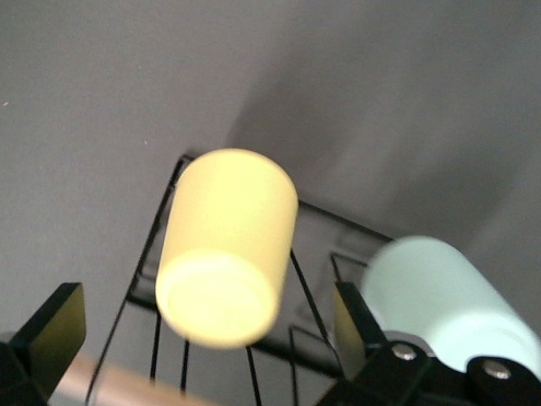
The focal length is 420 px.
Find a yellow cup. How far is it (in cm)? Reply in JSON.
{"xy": [231, 234], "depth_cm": 19.4}
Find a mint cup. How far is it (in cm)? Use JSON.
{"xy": [444, 304], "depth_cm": 20.9}
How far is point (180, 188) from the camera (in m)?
0.239
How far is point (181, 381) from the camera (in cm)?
36.8
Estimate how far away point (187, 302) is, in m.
0.189
